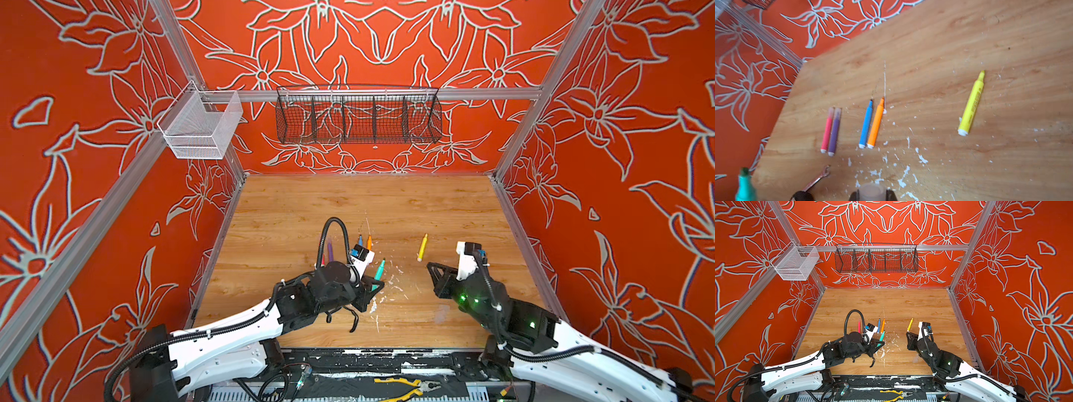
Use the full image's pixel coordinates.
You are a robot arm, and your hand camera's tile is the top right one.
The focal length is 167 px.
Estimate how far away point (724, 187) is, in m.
0.600
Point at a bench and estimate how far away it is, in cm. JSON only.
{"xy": [1001, 25], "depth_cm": 33.8}
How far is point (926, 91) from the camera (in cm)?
36.7
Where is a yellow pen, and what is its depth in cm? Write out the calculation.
Location: (971, 104)
Edge pixels: (962, 135), (984, 70)
Size in the image = √((984 - 962)² + (135 - 70)²) = 69 px
True size ≈ 12.3 cm
Depth = focal length × true size / size in the image = 167 × 12.3 / 69 = 29.8 cm
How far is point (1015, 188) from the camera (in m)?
0.217
